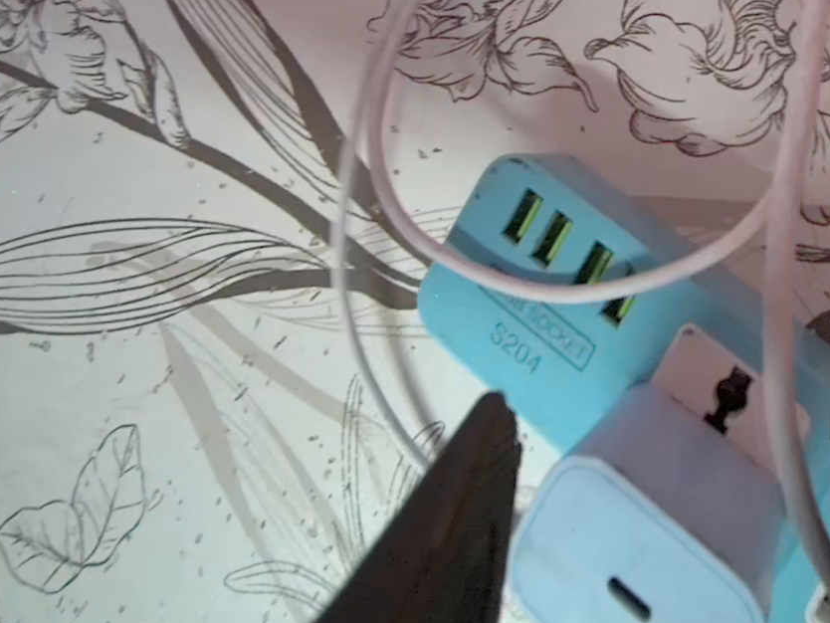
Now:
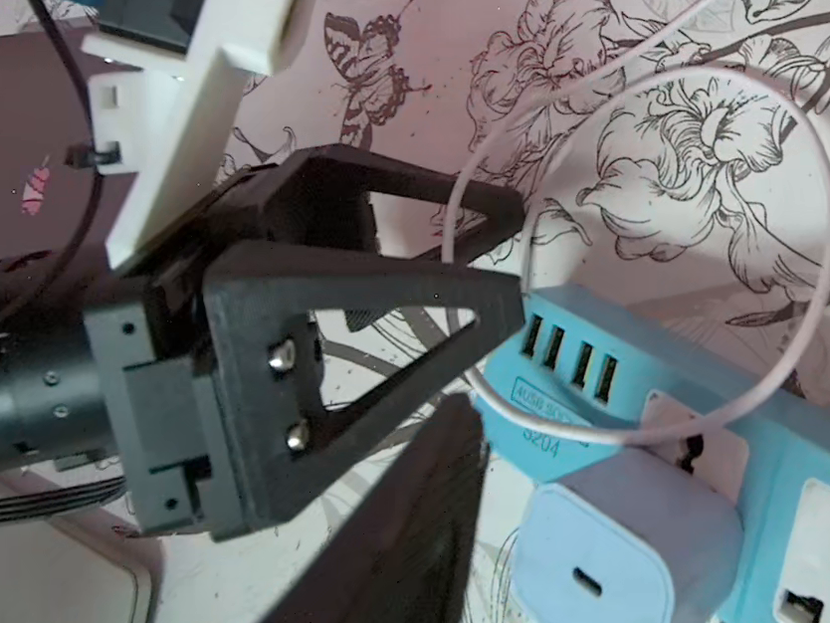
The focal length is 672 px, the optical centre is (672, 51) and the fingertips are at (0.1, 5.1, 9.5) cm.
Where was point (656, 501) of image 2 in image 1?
[707, 484]
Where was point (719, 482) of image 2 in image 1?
[761, 452]
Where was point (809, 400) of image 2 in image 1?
out of view
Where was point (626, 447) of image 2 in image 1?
[640, 387]
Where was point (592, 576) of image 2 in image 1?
[637, 593]
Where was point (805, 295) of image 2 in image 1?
out of view
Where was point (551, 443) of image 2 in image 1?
[531, 355]
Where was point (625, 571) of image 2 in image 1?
[690, 597]
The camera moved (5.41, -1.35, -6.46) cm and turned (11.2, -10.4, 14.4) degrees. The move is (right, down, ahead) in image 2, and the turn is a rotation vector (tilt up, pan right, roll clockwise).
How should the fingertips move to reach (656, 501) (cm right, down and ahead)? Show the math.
Match in image 1: (707, 484)
Lens distortion: small
With the camera's turn undone = (707, 484) rotated by (-11.2, 10.4, -14.4) degrees = (999, 680)
Parallax in x = 999 - 656 = 343 px
Pixels from centre = 999 - 672 = 327 px
Depth = (focal length × move right - pixels from centre × move ahead) / parallax = (672 × 5.41 - 327 × (-6.46)) / 343 = (3635.52 - (-2112.42)) / 343 = 5747.94 / 343 = 16.8 cm
Right of the camera ≈ -0.4 cm
Down from the camera ≈ 10.5 cm
Offset = (right, down, depth) - fingertips = (-0.4, 10.5, 16.8) - (0.1, 5.1, 9.5) = (-0.5, 5.4, 7.3) cm
Would the fingertips close on that exact spot? no
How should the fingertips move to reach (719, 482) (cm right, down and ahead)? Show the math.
Match in image 1: (761, 452)
Lens distortion: small
With the camera's turn undone = (761, 452) rotated by (-11.2, 10.4, -14.4) degrees = (1054, 627)
Parallax in x = 1054 - 719 = 335 px
Pixels from centre = 1054 - 672 = 382 px
Depth = (focal length × move right - pixels from centre × move ahead) / parallax = (672 × 5.41 - 382 × (-6.46)) / 335 = (3635.52 - (-2467.72)) / 335 = 6103.24 / 335 = 18.2 cm
Right of the camera ≈ 1.3 cm
Down from the camera ≈ 10.9 cm
Offset = (right, down, depth) - fingertips = (1.3, 10.9, 18.2) - (0.1, 5.1, 9.5) = (1.2, 5.8, 8.7) cm
Would the fingertips close on that exact spot? no
